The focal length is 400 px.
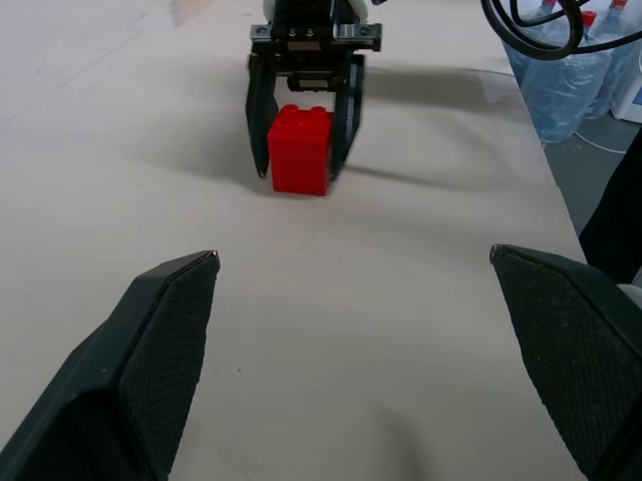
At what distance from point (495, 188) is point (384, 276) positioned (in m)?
0.100

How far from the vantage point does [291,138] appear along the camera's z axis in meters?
0.203

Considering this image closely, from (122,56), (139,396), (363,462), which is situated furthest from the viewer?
(122,56)

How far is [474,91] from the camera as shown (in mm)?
322

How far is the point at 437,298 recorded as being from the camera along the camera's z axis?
17.3 centimetres

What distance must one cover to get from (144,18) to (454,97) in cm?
37.0

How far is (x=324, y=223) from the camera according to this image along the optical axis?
0.209 meters

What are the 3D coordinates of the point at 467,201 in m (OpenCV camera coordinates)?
(0.083, -0.022, 0.222)

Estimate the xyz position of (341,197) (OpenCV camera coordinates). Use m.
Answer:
(0.012, -0.024, 0.224)

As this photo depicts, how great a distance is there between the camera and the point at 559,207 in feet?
0.723

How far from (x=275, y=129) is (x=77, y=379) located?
17.0 cm

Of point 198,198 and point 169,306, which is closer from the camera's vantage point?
point 169,306

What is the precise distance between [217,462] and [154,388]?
0.066 m

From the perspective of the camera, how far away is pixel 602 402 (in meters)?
0.063

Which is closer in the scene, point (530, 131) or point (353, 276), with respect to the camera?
point (353, 276)

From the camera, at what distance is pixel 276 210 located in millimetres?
216

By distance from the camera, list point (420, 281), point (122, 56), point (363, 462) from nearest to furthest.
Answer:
point (363, 462), point (420, 281), point (122, 56)

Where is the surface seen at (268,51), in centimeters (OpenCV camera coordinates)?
(-3.0, -10.9, 22.5)

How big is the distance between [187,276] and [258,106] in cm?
16.9

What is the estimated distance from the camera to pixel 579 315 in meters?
0.069

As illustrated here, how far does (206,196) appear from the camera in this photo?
0.738ft

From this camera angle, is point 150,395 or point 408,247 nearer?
point 150,395

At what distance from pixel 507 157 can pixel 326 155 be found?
0.418 feet
